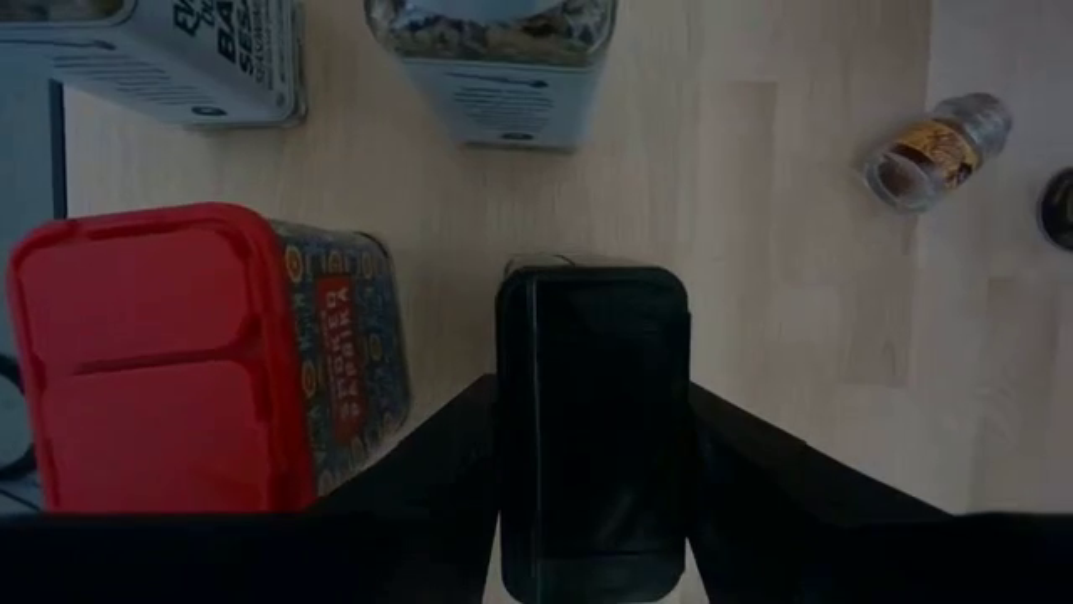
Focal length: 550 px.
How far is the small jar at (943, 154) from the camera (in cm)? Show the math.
True size: about 4.0 cm
Edges: (919, 122), (963, 182)
Apparent size = sqrt((963 - 919)^2 + (182 - 122)^2) = 74 px
Depth = focal length * true size / apparent size = 550 * 4.0 / 74 = 29.7 cm
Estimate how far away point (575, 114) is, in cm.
12.4
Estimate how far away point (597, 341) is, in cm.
8.5
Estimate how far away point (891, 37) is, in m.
0.30
